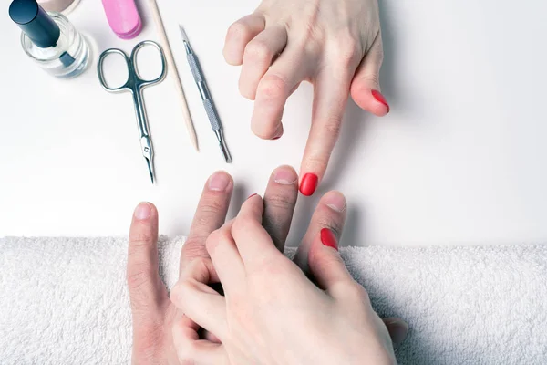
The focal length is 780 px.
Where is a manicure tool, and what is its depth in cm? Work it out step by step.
Position in the image: (137, 93)
Edge pixels: (120, 49), (153, 182)
Apparent size = √((153 − 120)² + (182 − 49)²) = 137 px
True size ≈ 8.9 cm
Depth = focal length × true size / apparent size = 780 × 8.9 / 137 = 50.7 cm
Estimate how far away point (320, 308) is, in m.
0.380
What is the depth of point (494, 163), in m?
0.493
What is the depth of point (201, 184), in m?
0.502
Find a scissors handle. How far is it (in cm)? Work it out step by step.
Position in the image: (132, 68)
Edge pixels: (98, 75), (165, 62)
Apparent size = √((165 − 98)² + (75 − 62)²) = 68 px
True size ≈ 4.4 cm
Depth = focal length × true size / apparent size = 780 × 4.4 / 68 = 50.5 cm
